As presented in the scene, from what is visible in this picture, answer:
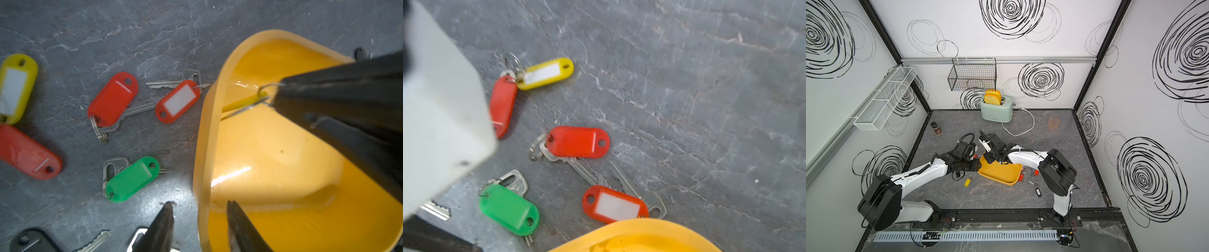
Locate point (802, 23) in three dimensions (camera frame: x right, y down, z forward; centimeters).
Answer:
(15.8, -7.5, 20.0)

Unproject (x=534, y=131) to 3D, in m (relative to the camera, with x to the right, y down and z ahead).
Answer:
(-0.055, 0.005, 0.214)

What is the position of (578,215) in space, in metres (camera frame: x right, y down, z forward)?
(-0.018, 0.061, 0.186)

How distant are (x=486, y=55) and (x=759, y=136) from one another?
23.5 cm

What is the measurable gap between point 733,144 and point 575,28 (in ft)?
0.524

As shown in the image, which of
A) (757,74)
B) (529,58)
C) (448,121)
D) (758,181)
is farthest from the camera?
(529,58)

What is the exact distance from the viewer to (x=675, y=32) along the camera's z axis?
0.718 feet

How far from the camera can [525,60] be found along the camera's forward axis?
0.238 metres

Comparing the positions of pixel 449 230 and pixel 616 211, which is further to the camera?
pixel 449 230

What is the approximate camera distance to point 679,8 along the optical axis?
225mm

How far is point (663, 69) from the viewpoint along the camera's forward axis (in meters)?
0.210

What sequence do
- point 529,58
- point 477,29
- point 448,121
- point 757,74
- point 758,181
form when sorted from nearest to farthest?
1. point 448,121
2. point 758,181
3. point 757,74
4. point 529,58
5. point 477,29

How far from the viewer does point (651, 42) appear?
8.67 inches

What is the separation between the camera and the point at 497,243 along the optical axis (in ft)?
0.624

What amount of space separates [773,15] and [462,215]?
11.18 inches

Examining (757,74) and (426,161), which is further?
(757,74)

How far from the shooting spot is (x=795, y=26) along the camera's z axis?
0.657 feet

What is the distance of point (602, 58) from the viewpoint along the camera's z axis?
0.224 m

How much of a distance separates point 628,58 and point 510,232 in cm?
15.5

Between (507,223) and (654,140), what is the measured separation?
0.120 metres

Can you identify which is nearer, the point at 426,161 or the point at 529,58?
the point at 426,161

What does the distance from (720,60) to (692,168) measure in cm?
8.5

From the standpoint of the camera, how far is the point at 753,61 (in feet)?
0.649
